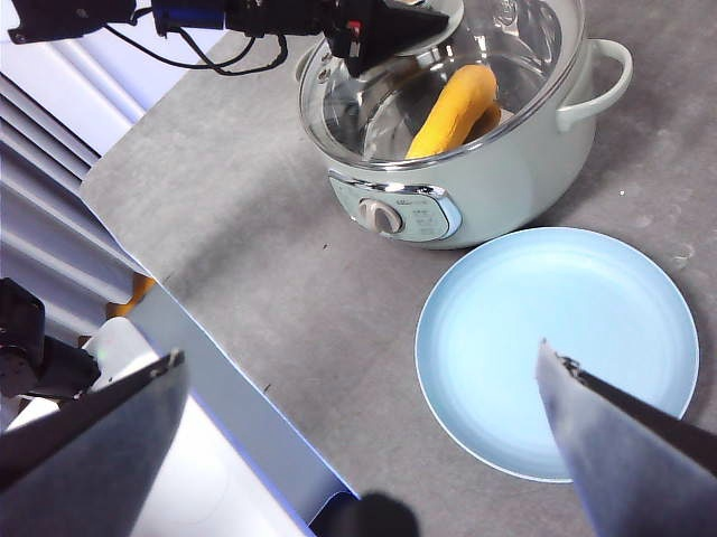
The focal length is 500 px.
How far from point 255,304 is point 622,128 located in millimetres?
403

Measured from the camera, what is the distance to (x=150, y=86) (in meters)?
1.409

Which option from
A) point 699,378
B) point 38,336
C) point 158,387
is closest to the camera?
point 158,387

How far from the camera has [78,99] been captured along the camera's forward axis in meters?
1.330

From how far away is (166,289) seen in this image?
604 millimetres

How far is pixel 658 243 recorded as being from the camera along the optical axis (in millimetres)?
412

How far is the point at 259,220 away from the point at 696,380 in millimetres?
457

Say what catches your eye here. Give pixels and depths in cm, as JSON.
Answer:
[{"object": "plate", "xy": [561, 335], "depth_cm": 39.9}, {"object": "steamer", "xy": [505, 178], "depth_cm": 38.6}, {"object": "yellow-orange corn", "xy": [454, 105], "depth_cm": 45.2}]

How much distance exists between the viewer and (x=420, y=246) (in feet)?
1.514

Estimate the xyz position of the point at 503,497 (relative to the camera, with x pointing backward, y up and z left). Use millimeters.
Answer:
(-362, -165, -97)

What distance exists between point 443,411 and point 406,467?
5.4 centimetres

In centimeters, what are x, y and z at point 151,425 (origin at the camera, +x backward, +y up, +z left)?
(-10.9, -3.4, 4.6)

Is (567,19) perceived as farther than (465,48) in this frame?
No

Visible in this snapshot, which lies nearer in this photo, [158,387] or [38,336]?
[158,387]

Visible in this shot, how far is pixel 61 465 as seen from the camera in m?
0.082

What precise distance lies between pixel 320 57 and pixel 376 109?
0.269ft

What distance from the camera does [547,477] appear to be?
341 mm

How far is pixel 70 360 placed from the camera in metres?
0.514
